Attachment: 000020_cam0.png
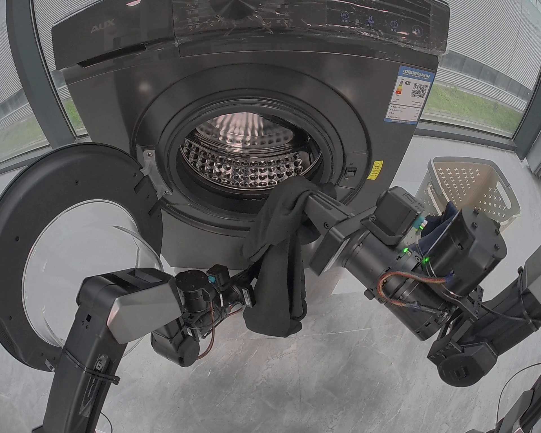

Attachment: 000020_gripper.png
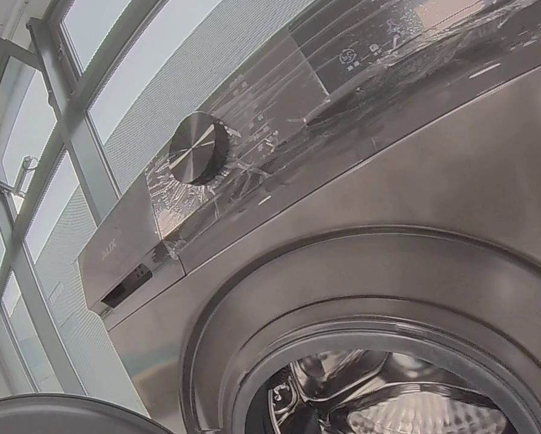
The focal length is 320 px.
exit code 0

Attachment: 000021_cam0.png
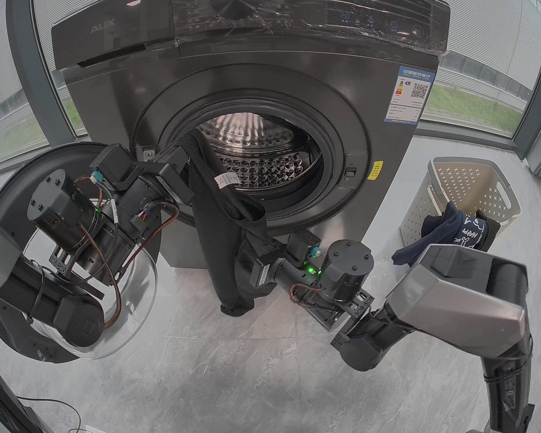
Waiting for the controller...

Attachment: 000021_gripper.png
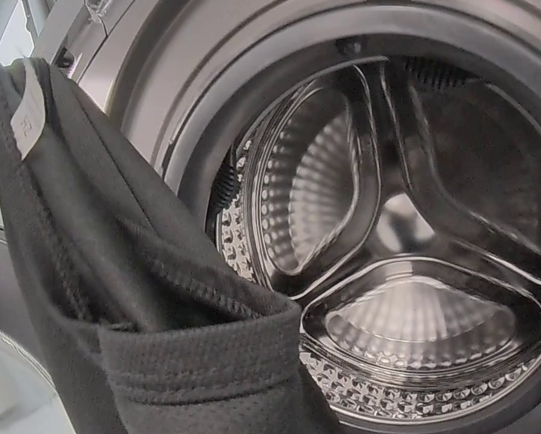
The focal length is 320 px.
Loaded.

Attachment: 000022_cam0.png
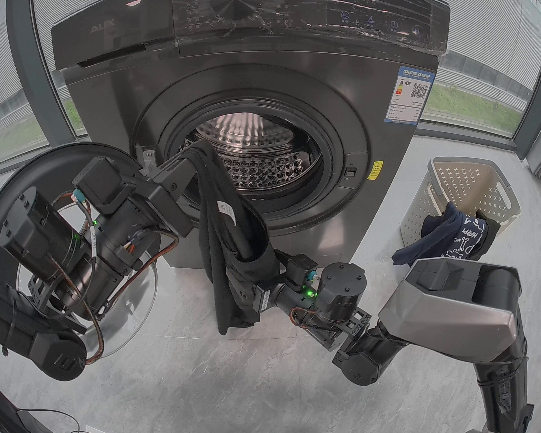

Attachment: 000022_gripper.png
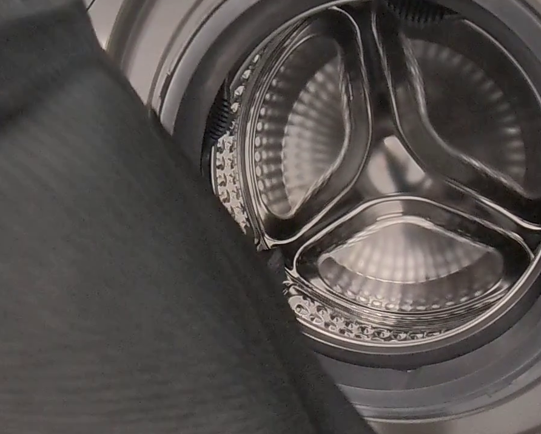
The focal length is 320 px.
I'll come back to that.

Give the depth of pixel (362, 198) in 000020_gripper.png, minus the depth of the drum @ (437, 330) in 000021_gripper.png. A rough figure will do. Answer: -212 millimeters.
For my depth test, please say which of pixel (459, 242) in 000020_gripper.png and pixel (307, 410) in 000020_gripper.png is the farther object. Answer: Pixel (307, 410) in 000020_gripper.png.
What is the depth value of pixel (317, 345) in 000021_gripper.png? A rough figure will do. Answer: 511 millimeters.
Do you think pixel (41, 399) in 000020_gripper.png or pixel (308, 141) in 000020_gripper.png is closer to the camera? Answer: Pixel (308, 141) in 000020_gripper.png.
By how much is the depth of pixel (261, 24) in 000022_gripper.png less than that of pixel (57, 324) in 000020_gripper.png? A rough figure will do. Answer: 1836 millimeters.
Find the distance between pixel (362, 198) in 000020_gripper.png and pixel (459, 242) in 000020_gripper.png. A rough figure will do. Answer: 67 millimeters.
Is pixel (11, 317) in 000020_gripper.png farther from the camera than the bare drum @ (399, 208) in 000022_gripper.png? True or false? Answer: True.
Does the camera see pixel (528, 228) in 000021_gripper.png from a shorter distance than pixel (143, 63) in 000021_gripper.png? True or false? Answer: False.
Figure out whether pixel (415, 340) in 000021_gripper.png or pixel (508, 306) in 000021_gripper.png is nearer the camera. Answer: Pixel (508, 306) in 000021_gripper.png.
